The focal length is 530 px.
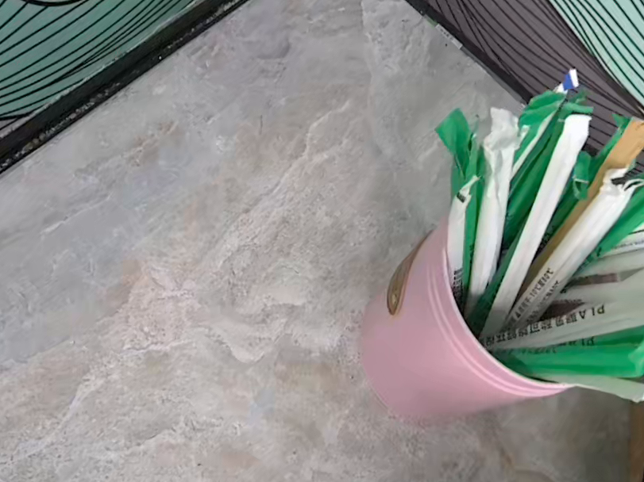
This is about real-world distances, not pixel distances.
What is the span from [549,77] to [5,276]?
47.5 cm

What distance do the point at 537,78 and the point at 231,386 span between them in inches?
15.78

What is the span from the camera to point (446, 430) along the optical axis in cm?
37.8

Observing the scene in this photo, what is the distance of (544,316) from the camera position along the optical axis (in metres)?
0.30

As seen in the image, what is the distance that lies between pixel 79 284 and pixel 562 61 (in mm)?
446

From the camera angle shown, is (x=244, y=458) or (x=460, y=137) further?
(x=244, y=458)

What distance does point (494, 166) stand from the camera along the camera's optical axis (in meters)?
0.22

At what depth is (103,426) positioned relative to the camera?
0.34 m

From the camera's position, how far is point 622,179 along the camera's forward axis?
0.670 feet

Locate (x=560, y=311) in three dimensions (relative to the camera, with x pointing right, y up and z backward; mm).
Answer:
(136, -38, -286)

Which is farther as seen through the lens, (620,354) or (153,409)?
(153,409)

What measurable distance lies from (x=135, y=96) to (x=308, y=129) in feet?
0.42

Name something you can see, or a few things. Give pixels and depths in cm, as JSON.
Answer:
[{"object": "straw wrapper", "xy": [594, 309], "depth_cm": 25.2}]

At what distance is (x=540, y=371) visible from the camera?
0.782 feet

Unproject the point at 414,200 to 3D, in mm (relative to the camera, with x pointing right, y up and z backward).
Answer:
(80, 31, -439)

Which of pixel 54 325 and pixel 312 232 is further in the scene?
pixel 312 232

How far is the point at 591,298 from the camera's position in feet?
0.85

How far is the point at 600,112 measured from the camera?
49.6 cm
